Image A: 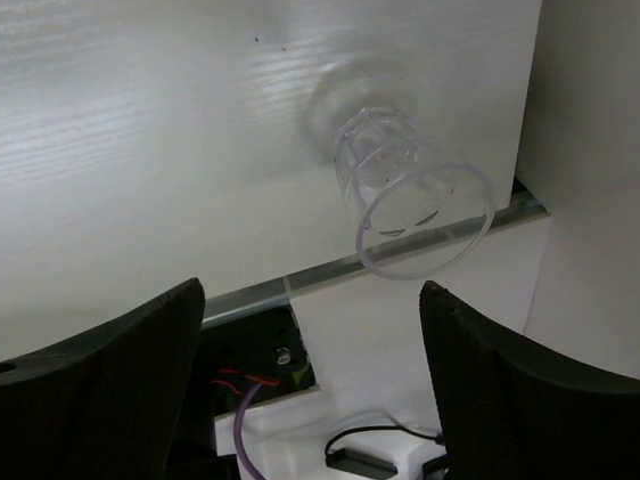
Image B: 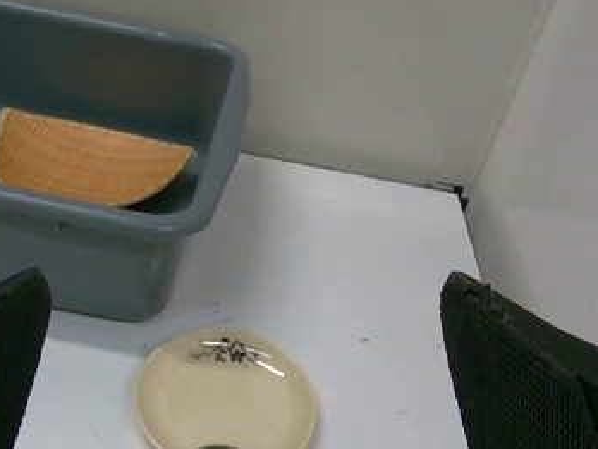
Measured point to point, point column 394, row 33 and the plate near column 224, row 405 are 48.3 centimetres apart.
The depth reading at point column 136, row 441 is 52.6 centimetres.
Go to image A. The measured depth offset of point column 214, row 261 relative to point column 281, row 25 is 7.9 centimetres.
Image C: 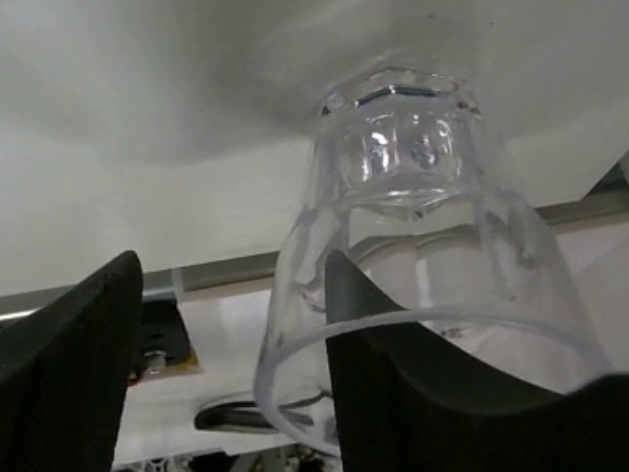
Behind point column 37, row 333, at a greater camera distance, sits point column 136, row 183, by 7.7 centimetres.
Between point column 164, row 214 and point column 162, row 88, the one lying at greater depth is point column 164, row 214.
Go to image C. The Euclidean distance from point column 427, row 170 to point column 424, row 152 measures 0.5 centimetres.
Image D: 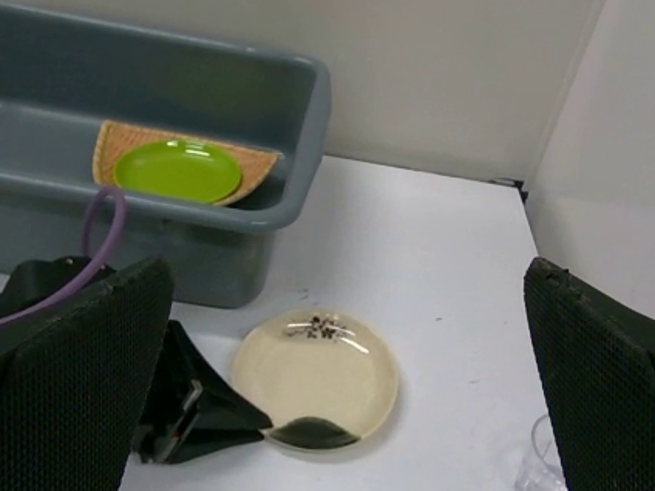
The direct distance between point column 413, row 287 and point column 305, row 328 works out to 14.7 centimetres.
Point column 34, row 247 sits 59.1 centimetres from the camera.
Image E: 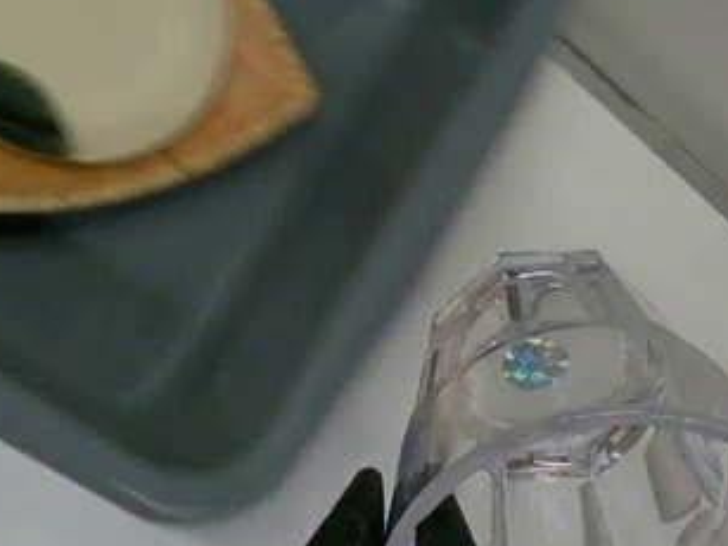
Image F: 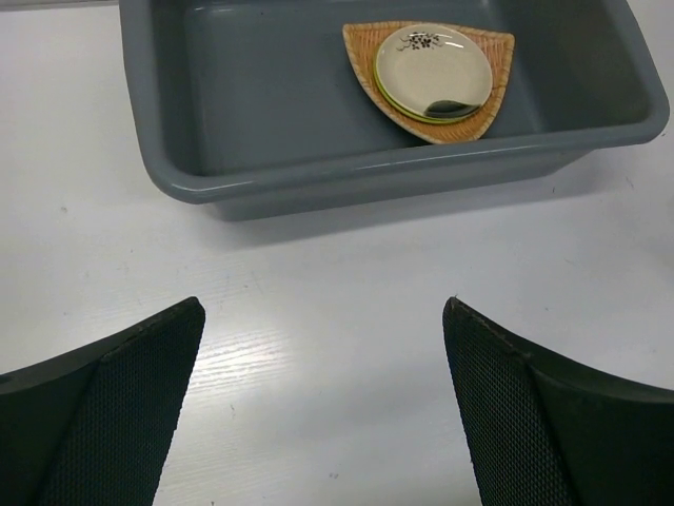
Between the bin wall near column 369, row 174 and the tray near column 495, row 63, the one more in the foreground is the bin wall.
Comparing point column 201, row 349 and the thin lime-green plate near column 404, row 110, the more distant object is the thin lime-green plate near column 404, row 110.
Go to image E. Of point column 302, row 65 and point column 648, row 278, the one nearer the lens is point column 302, row 65.
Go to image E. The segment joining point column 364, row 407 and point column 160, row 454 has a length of 17.5 centimetres.
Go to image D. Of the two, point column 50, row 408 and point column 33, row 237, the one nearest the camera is point column 50, row 408.
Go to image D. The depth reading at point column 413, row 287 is 69.6 centimetres.
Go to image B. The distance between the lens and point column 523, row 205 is 77.1 centimetres.
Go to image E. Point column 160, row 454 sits 38.0 centimetres from the camera.
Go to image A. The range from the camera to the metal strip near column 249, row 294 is 29.5 centimetres.
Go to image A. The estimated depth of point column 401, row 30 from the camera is 20.3 centimetres.
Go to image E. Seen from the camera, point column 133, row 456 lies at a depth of 34.5 centimetres.
